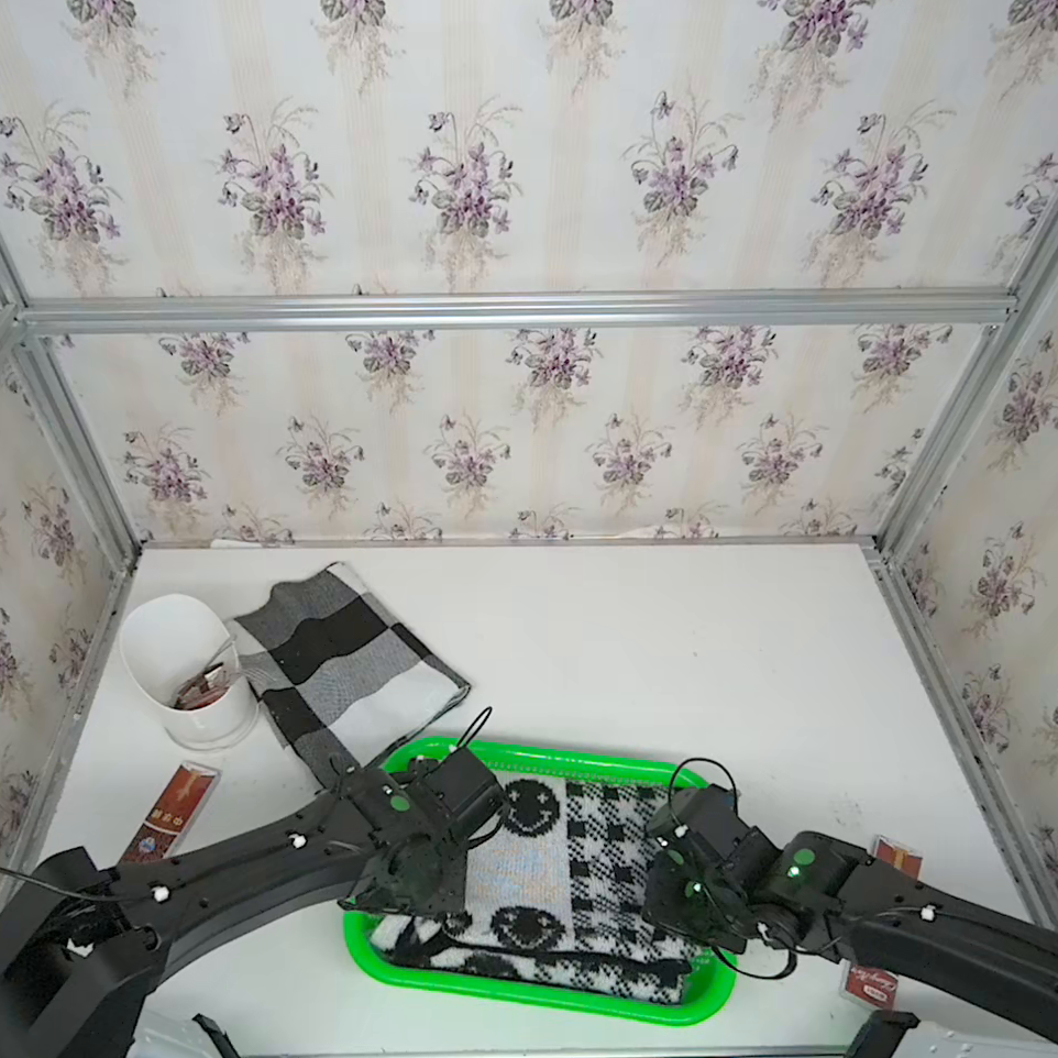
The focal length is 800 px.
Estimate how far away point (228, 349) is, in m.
1.031
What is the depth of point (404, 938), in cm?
76.7
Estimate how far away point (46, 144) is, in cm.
83.9
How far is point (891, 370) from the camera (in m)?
1.071
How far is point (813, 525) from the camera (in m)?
1.272
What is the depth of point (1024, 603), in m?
1.001
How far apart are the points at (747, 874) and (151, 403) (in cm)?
93.0
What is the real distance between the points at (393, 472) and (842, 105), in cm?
69.0
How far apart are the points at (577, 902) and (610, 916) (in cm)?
3.5
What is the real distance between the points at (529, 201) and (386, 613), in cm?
54.6
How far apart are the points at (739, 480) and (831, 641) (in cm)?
27.3
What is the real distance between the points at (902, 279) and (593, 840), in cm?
76.4
